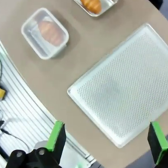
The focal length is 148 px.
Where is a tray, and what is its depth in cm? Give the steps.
Pixel: (130, 84)
Opposite edges: (106, 57), (158, 116)
Apparent size = √((158 - 106)² + (116 - 57)²) = 79 px
Real size ≈ 30.2 cm
Distance from the camera = focal length × real size / apparent size = 148 × 30.2 / 79 = 56.6 cm
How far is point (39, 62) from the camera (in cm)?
54.8
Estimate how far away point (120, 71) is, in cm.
54.3
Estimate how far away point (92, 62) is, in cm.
54.5
